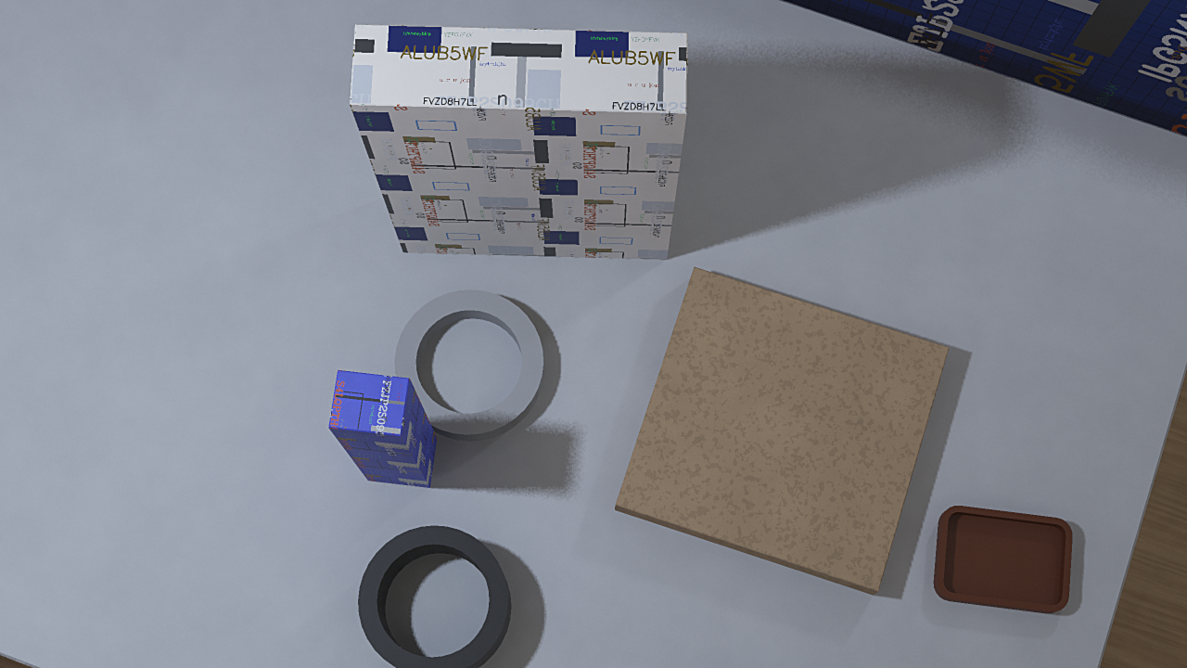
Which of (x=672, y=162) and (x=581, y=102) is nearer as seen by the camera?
(x=581, y=102)

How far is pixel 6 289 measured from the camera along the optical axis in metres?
1.293

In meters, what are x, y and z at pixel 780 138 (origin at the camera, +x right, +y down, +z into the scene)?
(0.141, -0.147, 1.322)

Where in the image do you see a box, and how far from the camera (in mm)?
(383,428), 1069 mm

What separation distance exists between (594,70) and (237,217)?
0.396 m

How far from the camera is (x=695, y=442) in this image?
1.238 m

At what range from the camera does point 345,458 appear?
1.262m

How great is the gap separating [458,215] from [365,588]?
26.2cm

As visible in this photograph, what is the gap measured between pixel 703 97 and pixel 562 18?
12.6cm

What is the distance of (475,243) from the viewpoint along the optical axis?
127.3 centimetres

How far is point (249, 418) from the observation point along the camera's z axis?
1269 mm

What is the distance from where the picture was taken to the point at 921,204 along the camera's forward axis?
1309mm

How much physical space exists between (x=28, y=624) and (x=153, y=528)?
4.25 inches

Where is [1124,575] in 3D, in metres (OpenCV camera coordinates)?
(0.375, 0.171, 1.241)

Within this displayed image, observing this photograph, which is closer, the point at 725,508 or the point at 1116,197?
the point at 725,508

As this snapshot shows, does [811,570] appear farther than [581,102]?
Yes

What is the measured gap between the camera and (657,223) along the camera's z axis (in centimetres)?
121.4

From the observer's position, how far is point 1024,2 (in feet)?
4.361
